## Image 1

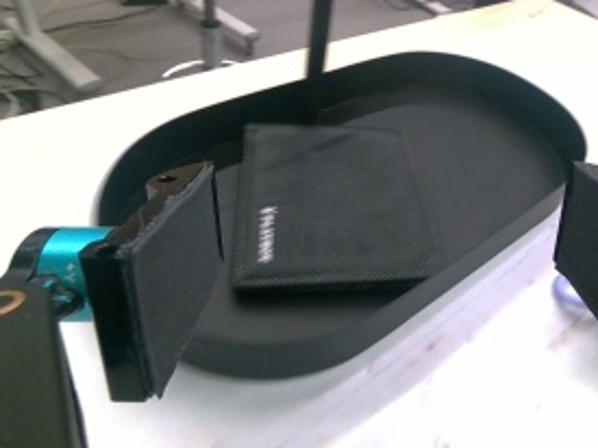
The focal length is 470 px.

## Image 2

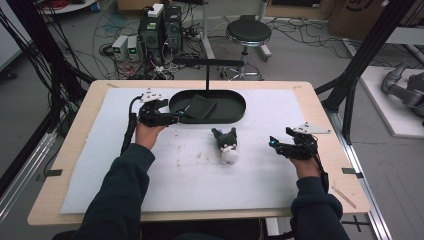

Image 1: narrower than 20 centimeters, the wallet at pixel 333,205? Yes
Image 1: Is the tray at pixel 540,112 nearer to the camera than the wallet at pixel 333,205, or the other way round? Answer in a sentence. In the depth comparison of the wallet at pixel 333,205 and the tray at pixel 540,112, the closer one is the wallet.
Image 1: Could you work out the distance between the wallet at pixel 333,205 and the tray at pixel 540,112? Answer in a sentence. The real-world distance between the wallet at pixel 333,205 and the tray at pixel 540,112 is approximately 17.8 centimeters.
